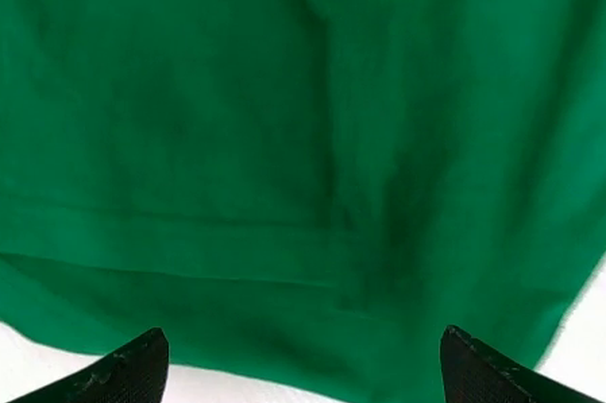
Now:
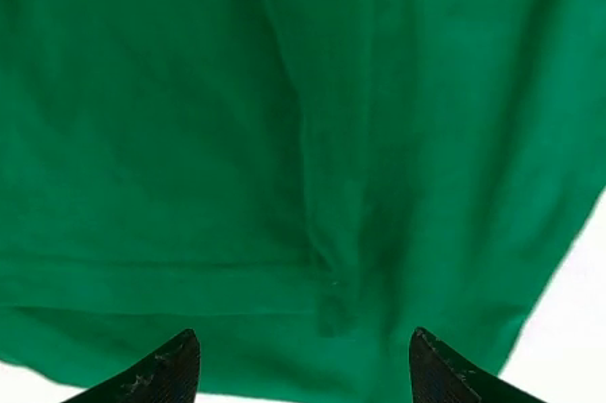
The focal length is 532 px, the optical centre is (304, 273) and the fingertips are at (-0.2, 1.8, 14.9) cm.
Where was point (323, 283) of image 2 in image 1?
[344, 248]
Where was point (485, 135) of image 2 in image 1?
[533, 89]
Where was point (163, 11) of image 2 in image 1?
out of view
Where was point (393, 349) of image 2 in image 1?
[411, 332]
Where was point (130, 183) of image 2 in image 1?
[128, 123]
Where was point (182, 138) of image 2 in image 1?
[190, 74]
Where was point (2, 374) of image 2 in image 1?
out of view
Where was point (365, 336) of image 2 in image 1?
[380, 314]
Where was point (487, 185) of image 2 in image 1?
[533, 147]
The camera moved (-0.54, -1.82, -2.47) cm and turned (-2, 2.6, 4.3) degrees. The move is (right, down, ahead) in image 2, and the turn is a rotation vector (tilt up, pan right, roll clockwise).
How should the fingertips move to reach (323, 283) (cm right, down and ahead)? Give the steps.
In image 1: (344, 248)
Lens distortion: small
Without the rotation = (344, 248) rotated by (2, -2.6, -4.3) degrees = (317, 227)
Shift in y = 227 − 283 = -56 px
Pixels from centre = 227 − 273 = -46 px
Depth = (focal length × move down − pixels from centre × move ahead) / shift = (532 × (-1.82) − (-46) × (-2.47)) / (-56) = (-968.24 − 113.62) / (-56) = -1081.86 / (-56) = 19.3 cm
Right of the camera = (x − centre x) × depth / focal length = (323 − 304) × 19.3 / 532 = 0.7 cm
Down from the camera = (y − centre y) × depth / focal length = (283 − 273) × 19.3 / 532 = 0.4 cm
Offset = (right, down, depth) − fingertips = (0.7, 0.4, 19.3) − (-0.2, 1.8, 14.9) = (0.9, -1.4, 4.4) cm
Between the fingers? no
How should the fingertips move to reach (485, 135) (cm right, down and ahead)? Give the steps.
In image 1: (533, 89)
Lens distortion: small
Without the rotation = (533, 89) rotated by (2, -2.6, -4.3) degrees = (493, 56)
Shift in y = 56 − 135 = -79 px
Pixels from centre = 56 − 273 = -217 px
Depth = (focal length × move down − pixels from centre × move ahead) / shift = (532 × (-1.82) − (-217) × (-2.47)) / (-79) = (-968.24 − 535.99) / (-79) = -1504.23 / (-79) = 19.0 cm
Right of the camera = (x − centre x) × depth / focal length = (485 − 304) × 19.0 / 532 = 6.5 cm
Down from the camera = (y − centre y) × depth / focal length = (135 − 273) × 19.0 / 532 = -4.9 cm
Offset = (right, down, depth) − fingertips = (6.5, -4.9, 19.0) − (-0.2, 1.8, 14.9) = (6.7, -6.7, 4.1) cm
Between the fingers? no
